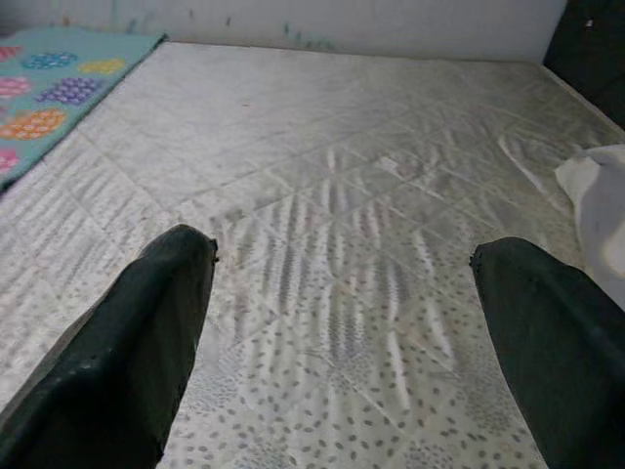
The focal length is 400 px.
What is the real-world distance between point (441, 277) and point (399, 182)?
232 mm

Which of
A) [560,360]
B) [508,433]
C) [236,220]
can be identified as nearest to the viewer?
[560,360]

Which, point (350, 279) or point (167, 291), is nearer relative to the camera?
point (167, 291)

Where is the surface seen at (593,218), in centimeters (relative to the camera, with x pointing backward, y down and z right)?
(-56.3, -1.9, 40.3)

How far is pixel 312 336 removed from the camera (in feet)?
1.54

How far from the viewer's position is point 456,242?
1.997 feet

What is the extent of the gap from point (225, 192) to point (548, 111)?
83.9 cm

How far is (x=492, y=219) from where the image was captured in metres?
0.66

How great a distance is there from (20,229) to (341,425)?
0.54 metres

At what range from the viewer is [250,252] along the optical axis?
1.877 feet

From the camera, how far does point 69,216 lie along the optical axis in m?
0.61

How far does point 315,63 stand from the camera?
1.17 m

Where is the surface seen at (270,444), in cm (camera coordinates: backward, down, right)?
(-38.0, 20.3, -3.9)

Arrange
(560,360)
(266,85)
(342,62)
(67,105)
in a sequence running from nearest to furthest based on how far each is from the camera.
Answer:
(560,360) < (67,105) < (266,85) < (342,62)

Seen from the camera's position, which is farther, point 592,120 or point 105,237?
point 592,120

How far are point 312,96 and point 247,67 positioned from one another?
250mm

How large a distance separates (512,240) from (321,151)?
71.5cm

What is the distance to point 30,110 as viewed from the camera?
85.6 centimetres

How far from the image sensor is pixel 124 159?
73.8cm

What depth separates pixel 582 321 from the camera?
6.6 cm

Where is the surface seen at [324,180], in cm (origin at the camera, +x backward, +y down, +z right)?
(-71.8, -9.2, 2.5)

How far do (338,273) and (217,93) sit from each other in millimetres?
640
